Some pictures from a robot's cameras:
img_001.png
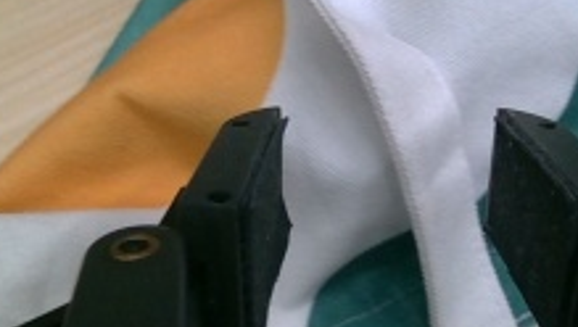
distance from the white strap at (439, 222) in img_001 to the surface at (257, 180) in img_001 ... 3 in.
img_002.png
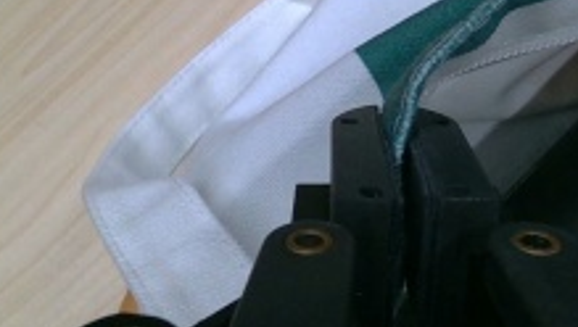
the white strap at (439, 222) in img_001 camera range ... 6 in.
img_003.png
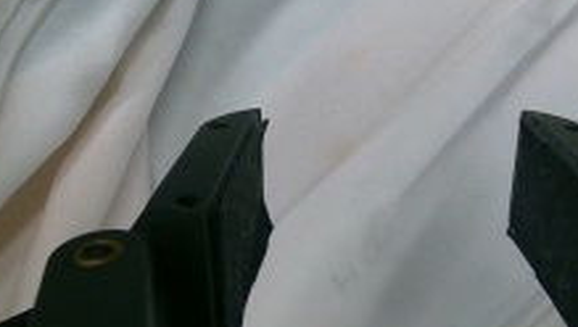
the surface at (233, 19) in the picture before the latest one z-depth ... 10 in.
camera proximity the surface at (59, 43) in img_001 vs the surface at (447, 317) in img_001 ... The surface at (447, 317) in img_001.
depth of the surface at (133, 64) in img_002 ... 10 in.
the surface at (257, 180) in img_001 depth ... 4 in.
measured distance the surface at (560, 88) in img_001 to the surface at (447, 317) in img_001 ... 3 in.
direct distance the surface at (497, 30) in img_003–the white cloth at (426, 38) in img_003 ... 1 in.
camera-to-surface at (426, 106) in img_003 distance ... 7 in.
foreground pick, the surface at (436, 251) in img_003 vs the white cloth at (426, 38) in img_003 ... The surface at (436, 251) in img_003.
